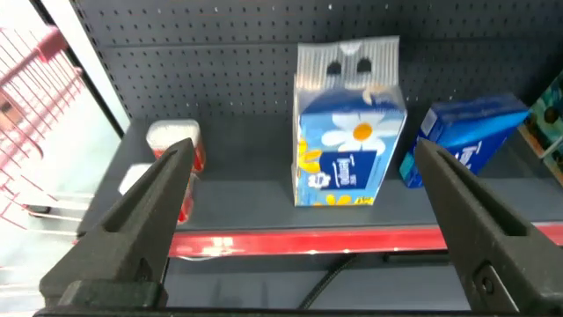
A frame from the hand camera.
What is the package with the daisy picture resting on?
It is resting on a dark shelf with a red front edge.
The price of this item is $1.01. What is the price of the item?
$1.01
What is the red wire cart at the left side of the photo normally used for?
It is normally used for carrying goods while shopping.
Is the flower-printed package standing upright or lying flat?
Standing upright
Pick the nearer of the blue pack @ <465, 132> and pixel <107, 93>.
the blue pack @ <465, 132>
